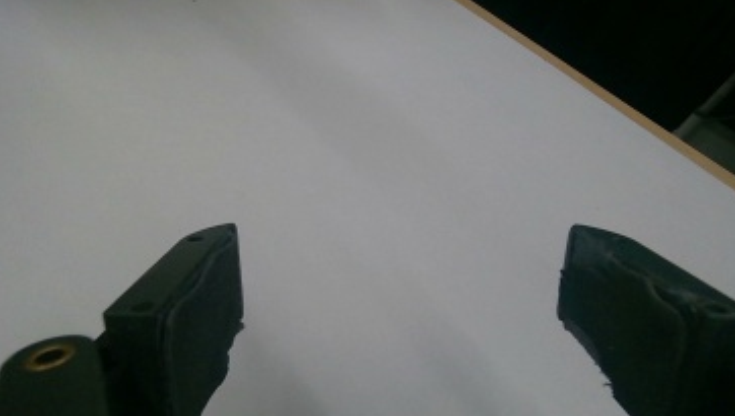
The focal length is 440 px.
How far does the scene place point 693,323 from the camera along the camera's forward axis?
6.3cm

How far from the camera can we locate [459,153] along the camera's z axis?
0.268m

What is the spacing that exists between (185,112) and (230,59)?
63 mm

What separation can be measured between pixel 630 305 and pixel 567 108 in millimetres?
335

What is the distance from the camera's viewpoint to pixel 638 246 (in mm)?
84

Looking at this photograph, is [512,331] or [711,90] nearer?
[512,331]

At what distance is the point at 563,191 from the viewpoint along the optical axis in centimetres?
27.4

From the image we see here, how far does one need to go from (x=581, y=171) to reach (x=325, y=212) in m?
0.195

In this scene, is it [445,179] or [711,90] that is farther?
[711,90]

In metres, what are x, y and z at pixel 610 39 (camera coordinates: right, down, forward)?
(0.835, -0.580, 1.537)

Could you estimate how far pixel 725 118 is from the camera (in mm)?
1463

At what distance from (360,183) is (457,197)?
54 millimetres

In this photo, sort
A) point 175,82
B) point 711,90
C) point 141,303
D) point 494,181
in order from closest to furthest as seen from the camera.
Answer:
point 141,303
point 175,82
point 494,181
point 711,90

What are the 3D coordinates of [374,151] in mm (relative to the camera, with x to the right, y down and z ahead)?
(4, -31, 243)

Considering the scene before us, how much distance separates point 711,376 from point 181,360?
0.258 feet

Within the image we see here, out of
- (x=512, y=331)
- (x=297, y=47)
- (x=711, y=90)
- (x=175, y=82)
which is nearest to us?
(x=512, y=331)

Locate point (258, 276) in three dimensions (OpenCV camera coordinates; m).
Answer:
(-0.040, 0.026, 0.164)

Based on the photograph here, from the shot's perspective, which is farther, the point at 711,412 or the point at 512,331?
the point at 512,331

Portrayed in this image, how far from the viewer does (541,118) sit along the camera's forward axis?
1.113 ft

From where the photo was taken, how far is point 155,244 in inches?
6.30

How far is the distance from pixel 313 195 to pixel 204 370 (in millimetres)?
134

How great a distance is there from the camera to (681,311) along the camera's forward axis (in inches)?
2.57

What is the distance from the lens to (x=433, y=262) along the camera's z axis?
19.6cm
